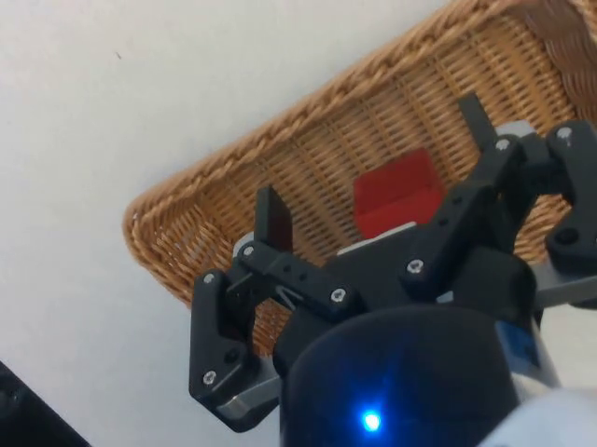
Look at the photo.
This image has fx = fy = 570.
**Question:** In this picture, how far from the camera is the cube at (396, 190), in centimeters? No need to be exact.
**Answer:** 32

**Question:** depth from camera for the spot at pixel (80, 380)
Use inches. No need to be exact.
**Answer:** 22

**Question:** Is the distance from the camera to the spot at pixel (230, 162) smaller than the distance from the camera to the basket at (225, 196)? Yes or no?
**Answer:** yes

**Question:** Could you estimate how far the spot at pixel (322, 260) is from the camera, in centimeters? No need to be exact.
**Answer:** 42

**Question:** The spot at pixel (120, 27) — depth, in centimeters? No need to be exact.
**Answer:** 35

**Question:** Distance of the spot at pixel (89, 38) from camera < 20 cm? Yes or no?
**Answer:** no

